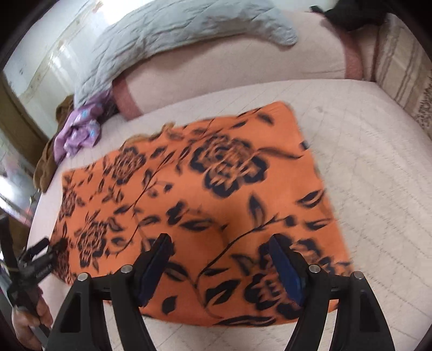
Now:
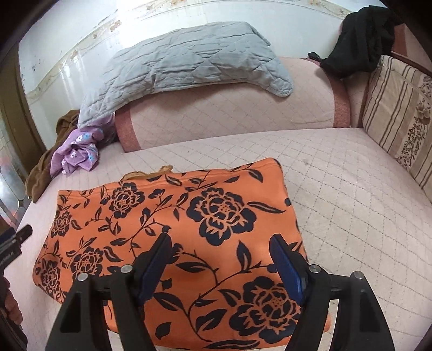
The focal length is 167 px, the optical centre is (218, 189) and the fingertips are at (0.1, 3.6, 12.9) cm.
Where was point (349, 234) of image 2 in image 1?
[374, 188]
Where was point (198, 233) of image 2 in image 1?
[203, 186]
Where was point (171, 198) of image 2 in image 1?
[174, 154]
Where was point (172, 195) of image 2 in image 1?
[175, 151]
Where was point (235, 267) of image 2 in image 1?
[247, 224]
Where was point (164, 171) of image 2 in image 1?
[166, 128]
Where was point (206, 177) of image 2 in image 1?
[210, 126]
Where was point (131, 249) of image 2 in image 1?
[134, 215]
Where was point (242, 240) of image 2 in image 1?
[253, 191]
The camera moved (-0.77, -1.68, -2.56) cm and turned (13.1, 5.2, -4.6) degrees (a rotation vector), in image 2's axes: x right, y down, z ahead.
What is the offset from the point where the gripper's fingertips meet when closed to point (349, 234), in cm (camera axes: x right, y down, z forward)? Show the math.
In image 1: (374, 188)
Lens distortion: too large to triangulate
Depth ≈ 17.8 cm
Right of the camera ≈ 18.9 cm
Down from the camera ≈ 6.5 cm
From the fingertips = (right, down, depth) - fingertips = (18.9, 6.5, 17.8) - (0.1, 3.6, 12.9) = (18.8, 2.9, 4.9) cm
Between the fingers? no
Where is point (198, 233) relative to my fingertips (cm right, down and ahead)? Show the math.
In image 1: (203, 186)
Lens distortion: small
With the camera's turn undone = (203, 186) rotated by (-13.1, -5.2, 4.6) degrees = (186, 223)
Shift in x = 186 - 198 = -12 px
Pixels from centre = 186 - 218 = -32 px
Depth = (focal length * move right - pixels from centre * move ahead) / shift = (167 * (-0.77) - (-32) * (-2.56)) / (-12) = (-128.59 - 81.92) / (-12) = -210.51 / (-12) = 17.5 cm
Right of the camera = (x - centre x) * depth / focal length = (198 - 218) * 17.5 / 167 = -2.1 cm
Down from the camera = (y - centre y) * depth / focal length = (233 - 189) * 17.5 / 167 = 4.6 cm
From the fingertips = (right, down, depth) - fingertips = (-2.1, 4.6, 17.5) - (0.1, 3.6, 12.9) = (-2.2, 1.0, 4.6) cm
Between the fingers? no
